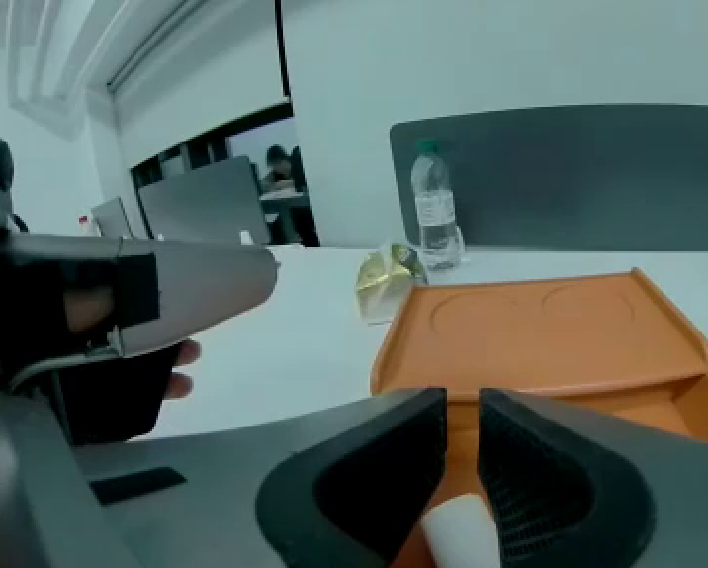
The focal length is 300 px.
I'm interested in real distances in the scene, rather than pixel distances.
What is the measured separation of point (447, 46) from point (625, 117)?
1.650 ft

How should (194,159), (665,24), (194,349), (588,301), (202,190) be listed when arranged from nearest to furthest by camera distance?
(194,349) < (588,301) < (665,24) < (202,190) < (194,159)

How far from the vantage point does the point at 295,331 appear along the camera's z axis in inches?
18.12

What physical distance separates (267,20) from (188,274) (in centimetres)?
123.5

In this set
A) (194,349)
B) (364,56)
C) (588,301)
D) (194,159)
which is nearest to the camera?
(194,349)

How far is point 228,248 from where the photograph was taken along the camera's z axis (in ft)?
0.346

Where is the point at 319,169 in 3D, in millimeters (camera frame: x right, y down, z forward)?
(-129, -379, 996)

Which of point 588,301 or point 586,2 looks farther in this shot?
point 586,2

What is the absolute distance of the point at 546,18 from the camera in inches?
16.56

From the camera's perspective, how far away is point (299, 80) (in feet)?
2.900

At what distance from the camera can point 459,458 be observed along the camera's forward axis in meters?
0.212

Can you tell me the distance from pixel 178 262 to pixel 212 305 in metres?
0.018

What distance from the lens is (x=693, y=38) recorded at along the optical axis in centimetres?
23.3

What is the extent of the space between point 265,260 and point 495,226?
18.31 inches

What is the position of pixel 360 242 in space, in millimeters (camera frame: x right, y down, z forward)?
(20, -140, 1036)

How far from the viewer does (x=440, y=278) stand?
0.484 metres

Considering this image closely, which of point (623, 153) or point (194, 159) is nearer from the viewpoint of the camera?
point (623, 153)

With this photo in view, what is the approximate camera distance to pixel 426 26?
1.937ft

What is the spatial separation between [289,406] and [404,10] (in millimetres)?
895

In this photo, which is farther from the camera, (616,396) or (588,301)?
(588,301)

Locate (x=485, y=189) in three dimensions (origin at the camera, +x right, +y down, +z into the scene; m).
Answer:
(0.217, -0.161, 0.456)

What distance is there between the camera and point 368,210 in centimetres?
95.5

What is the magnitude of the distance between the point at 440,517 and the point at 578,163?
48.0 cm
